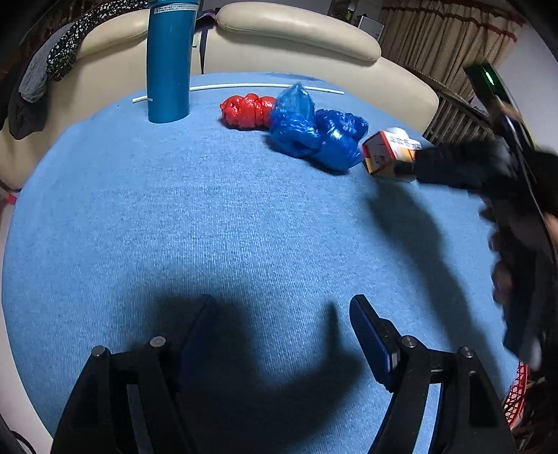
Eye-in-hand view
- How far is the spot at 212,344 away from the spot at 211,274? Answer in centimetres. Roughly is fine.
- 5 cm.
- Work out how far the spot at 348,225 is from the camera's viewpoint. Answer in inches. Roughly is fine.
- 8 in.
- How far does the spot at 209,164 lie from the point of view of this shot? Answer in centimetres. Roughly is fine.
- 21 cm.
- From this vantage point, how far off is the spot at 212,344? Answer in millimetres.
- 110 mm.
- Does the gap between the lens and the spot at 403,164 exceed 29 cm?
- No.
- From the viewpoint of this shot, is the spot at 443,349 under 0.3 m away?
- Yes.
